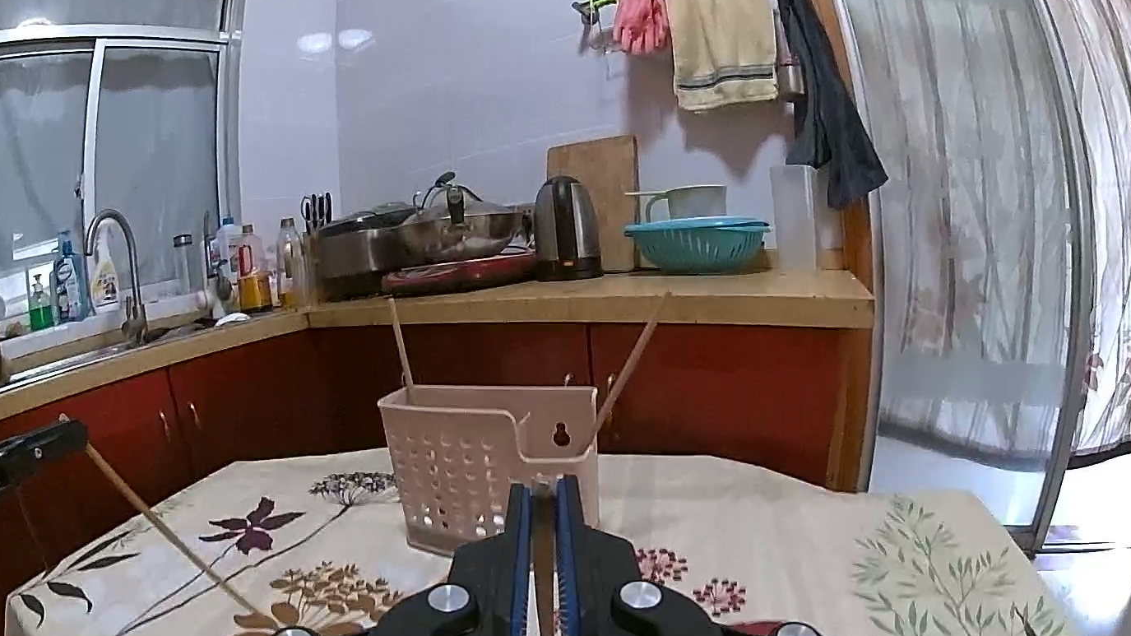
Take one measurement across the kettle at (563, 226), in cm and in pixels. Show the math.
True size ≈ 13.5 cm
Edges: (535, 228), (596, 225)
Apparent size = √((596 - 535)² + (228 - 225)²) = 61 px
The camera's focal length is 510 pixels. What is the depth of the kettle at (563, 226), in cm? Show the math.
Distance from the camera = focal length × true size / apparent size = 510 × 13.5 / 61 = 112.9 cm
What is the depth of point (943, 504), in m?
0.39
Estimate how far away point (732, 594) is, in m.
0.35
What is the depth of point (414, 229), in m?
1.10
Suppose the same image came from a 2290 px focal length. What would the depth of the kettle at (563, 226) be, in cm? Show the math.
Distance from the camera = focal length × true size / apparent size = 2290 × 13.5 / 61 = 506.8 cm
